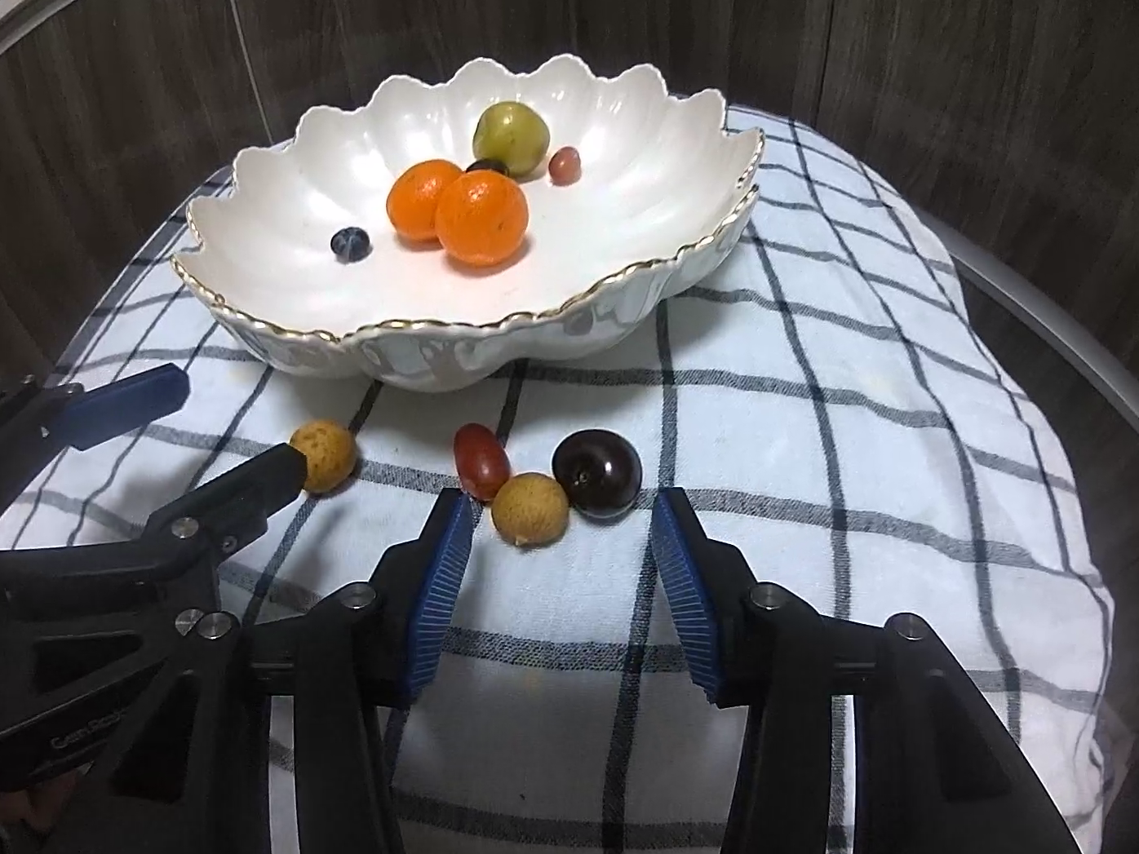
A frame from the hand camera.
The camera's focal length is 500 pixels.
Which side of the cloth at x=828, y=408 is the red oval fruit at x=483, y=471 on in the image, left or right?
Answer: left
In this wrist-camera image, is the dark cherry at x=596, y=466 farther from the camera than the blueberry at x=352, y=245 or closer to it?
Answer: closer
To get to the blueberry, must the dark cherry move right or left in the picture?
Answer: left
depth check: moving the red oval fruit at x=483, y=471 to the blueberry, does it go closer to the camera or farther from it?
Answer: farther
In this photo, which way must the cloth at x=828, y=408 travel vertically to reach the blueberry: up or down?
Answer: up
Looking at this image, is the red oval fruit at x=483, y=471 narrow enough for a gripper whose fingers open to 4.3cm?
Answer: yes
